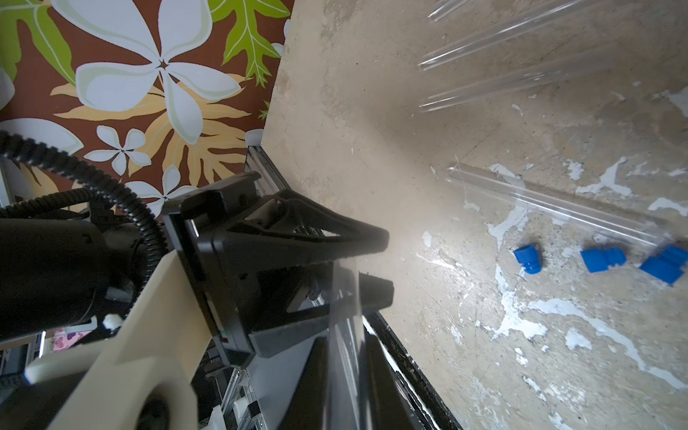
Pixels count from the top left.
Looking at the image, is the test tube at pixel (435, 15) situated on the gripper's left or right?
Answer:
right
Looking at the image, is the blue stopper at pixel (526, 254) situated on the gripper's left or right?
Answer:
right
How far does the test tube at pixel (435, 15) lie from the point of view of this shot?
Answer:
roughly 26.0 cm
Along the gripper's axis, how far is the blue stopper at pixel (526, 254) ahead of the jaws?
Answer:
roughly 10.6 cm
As the gripper's camera sees it, which way, up or down, to aim at the test tube at pixel (435, 15)?
Answer:
up
